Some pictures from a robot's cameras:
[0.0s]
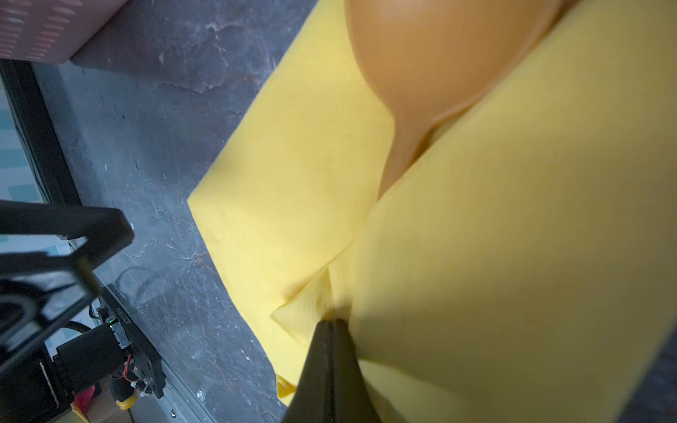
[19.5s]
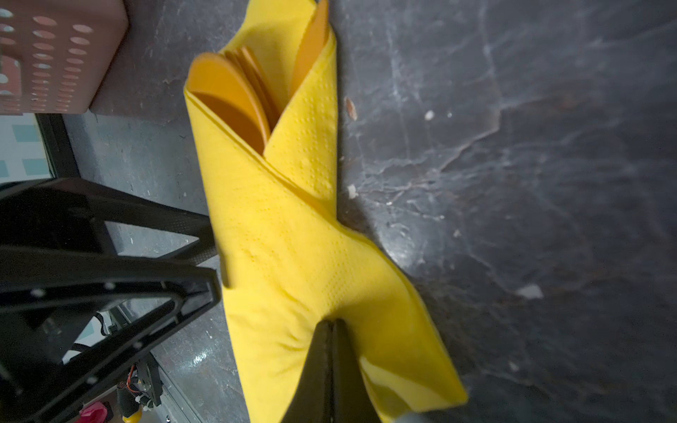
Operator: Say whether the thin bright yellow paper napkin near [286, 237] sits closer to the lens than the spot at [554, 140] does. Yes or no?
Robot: no
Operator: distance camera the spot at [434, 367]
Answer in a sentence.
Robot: From the look of it, the spot at [434, 367] is 70 millimetres from the camera.
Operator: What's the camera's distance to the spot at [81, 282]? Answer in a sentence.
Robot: The spot at [81, 282] has a depth from the camera of 75 millimetres.
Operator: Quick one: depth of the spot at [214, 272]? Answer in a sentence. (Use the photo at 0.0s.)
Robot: Measured from the camera, the spot at [214, 272] is 150 millimetres away.
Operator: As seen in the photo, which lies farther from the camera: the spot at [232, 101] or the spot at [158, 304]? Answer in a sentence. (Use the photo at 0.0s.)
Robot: Comparing the spot at [158, 304] and the spot at [232, 101], the more distant object is the spot at [158, 304].
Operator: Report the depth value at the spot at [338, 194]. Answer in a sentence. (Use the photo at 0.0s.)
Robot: The distance between the lens and the spot at [338, 194] is 78 millimetres.
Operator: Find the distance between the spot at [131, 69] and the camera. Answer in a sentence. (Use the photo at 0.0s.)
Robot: The estimated depth of the spot at [131, 69] from the camera is 146 millimetres.
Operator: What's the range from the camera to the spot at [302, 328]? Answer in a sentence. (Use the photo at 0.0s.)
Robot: The spot at [302, 328] has a depth from the camera of 100 millimetres.
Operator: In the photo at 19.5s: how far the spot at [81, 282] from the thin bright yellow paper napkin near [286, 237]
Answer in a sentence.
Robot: The spot at [81, 282] and the thin bright yellow paper napkin near [286, 237] sit about 65 millimetres from each other.
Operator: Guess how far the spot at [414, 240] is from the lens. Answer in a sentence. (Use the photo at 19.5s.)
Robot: Measured from the camera, the spot at [414, 240] is 71 millimetres away.
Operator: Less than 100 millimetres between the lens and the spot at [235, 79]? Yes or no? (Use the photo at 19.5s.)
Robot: yes
